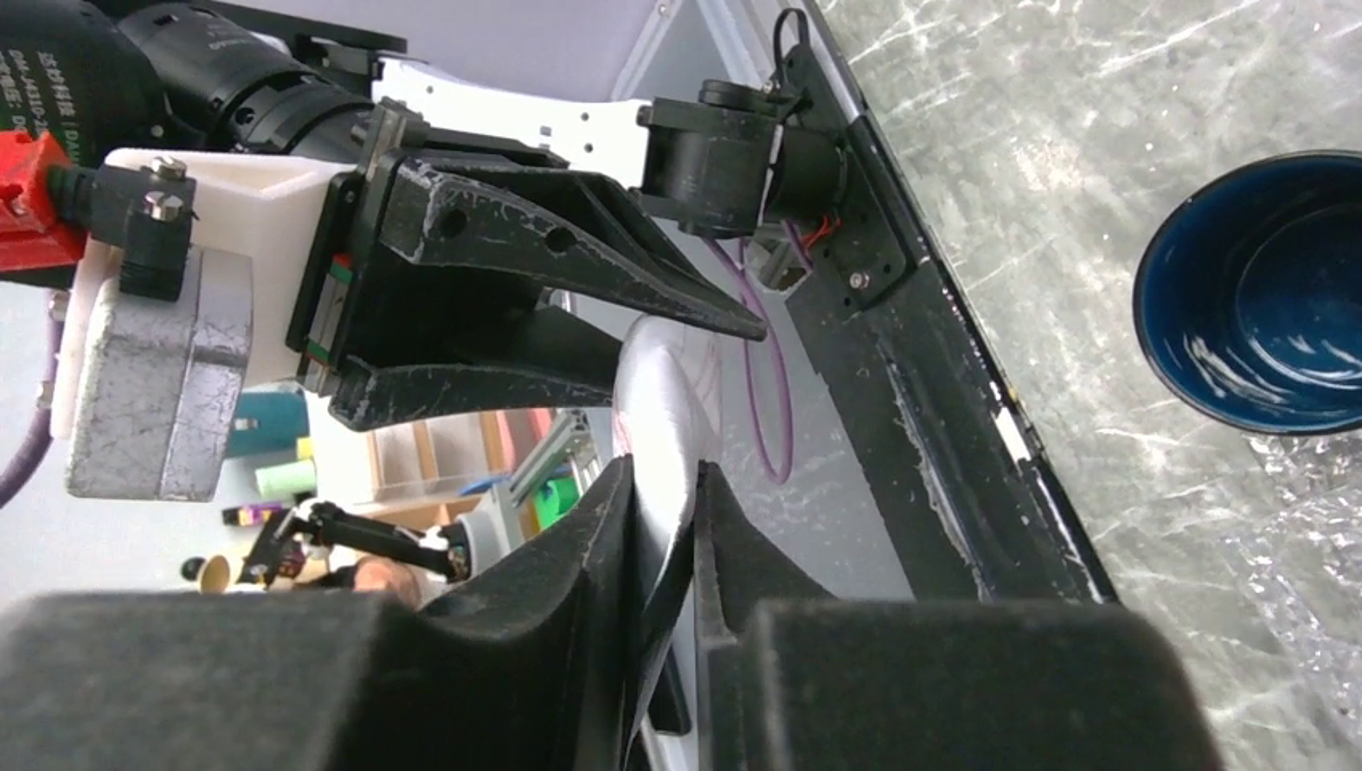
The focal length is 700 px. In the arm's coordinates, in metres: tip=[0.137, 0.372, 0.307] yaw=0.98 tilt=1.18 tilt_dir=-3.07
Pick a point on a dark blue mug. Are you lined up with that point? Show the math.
Dark blue mug: at (1250, 265)
Going straight down, the gripper lands at: (1229, 404)
Gap right in the picture ≈ 0.013 m
Gap up in the picture ≈ 0.060 m
Picture right, in the arm's axes = (cos(yaw), sin(yaw)) = (cos(0.98), sin(0.98)) = (0.557, 0.830)
Picture up, in the arm's axes = (-sin(yaw), cos(yaw)) = (-0.830, 0.557)
Move = gap right × picture right + gap up × picture up = 0.013 × (0.557, 0.830) + 0.060 × (-0.830, 0.557) = (-0.043, 0.044) m
New position = tip + move = (0.137, 0.372) + (-0.043, 0.044) = (0.094, 0.416) m
Length of the move = √((-0.043)² + 0.044²) = 0.062 m
Lined up (within 0.02 m)? 0.062 ≥ 0.02, so no
